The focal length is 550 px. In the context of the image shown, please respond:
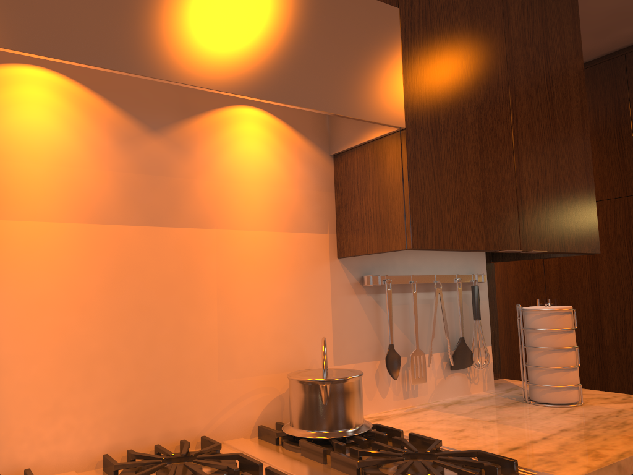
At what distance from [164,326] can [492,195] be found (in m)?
0.96

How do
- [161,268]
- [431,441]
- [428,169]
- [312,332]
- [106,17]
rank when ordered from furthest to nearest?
[312,332]
[428,169]
[161,268]
[431,441]
[106,17]

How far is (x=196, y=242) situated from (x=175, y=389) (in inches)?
13.9

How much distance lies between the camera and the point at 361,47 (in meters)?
1.32

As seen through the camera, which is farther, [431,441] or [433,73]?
[433,73]

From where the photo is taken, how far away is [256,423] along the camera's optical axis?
1.40 meters

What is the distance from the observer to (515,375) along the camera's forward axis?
3556mm

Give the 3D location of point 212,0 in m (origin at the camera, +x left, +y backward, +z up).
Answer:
(0.21, -1.10, 0.48)

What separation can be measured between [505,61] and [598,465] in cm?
114

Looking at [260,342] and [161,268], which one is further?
[260,342]

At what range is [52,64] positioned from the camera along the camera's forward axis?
121 centimetres

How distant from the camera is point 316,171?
62.5 inches

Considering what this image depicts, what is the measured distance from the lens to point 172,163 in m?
1.34

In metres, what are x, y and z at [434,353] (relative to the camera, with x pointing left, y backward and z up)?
(-0.38, -1.78, -0.38)

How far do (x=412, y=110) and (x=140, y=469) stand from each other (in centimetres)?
105

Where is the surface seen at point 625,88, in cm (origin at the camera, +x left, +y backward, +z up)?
(-172, -304, 83)

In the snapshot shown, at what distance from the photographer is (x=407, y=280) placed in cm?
170

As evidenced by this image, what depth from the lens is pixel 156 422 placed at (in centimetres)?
125

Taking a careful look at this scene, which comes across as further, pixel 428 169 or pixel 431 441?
pixel 428 169

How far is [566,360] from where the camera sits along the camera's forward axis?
64.2 inches

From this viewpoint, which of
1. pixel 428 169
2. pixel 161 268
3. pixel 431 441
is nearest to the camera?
pixel 431 441

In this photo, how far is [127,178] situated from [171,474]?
65cm

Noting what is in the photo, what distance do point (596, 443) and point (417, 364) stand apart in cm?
55
